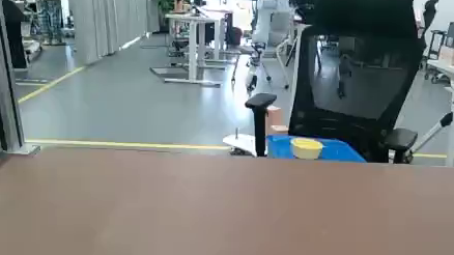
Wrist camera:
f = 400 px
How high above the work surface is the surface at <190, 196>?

About 0 millimetres.

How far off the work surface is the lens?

About 331 millimetres.

